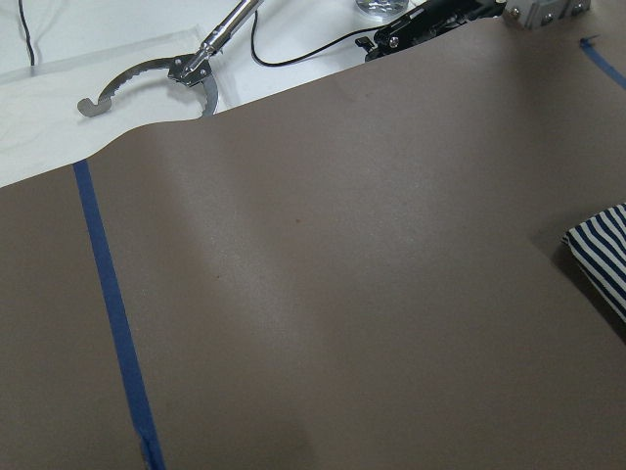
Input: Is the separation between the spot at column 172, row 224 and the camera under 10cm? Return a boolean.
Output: False
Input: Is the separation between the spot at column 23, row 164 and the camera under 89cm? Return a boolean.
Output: True
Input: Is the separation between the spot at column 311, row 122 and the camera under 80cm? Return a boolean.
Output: True
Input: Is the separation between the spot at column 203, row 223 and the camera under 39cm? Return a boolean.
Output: True
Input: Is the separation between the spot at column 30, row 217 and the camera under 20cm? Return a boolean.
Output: False
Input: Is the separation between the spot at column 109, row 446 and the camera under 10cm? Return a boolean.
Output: False
